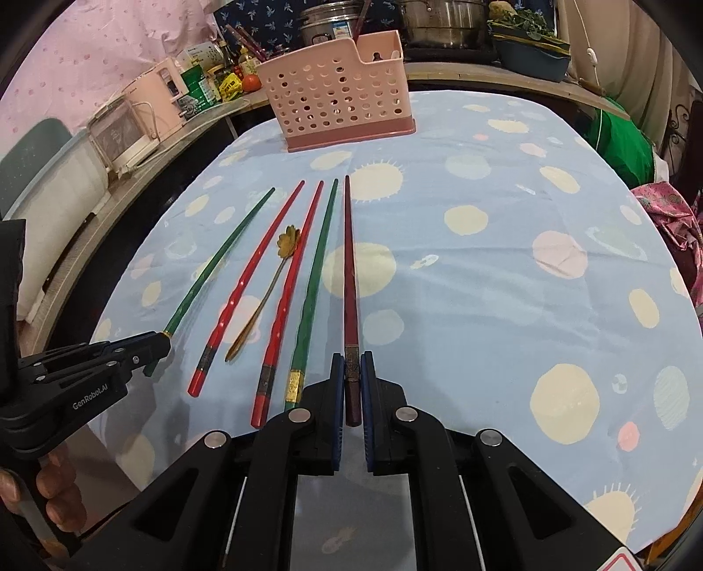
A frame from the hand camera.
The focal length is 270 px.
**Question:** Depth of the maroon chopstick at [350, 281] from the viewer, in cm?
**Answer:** 17.3cm

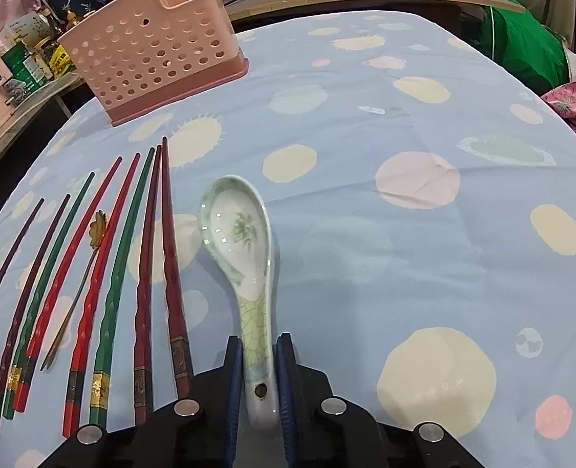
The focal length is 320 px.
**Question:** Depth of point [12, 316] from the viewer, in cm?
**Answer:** 17.9cm

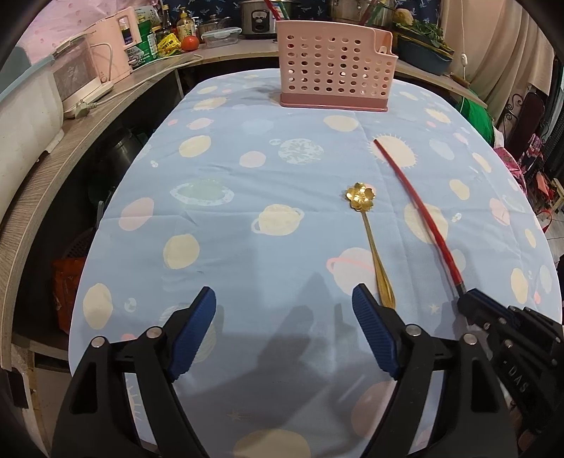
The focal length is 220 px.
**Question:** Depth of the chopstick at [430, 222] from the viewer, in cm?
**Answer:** 17.8cm

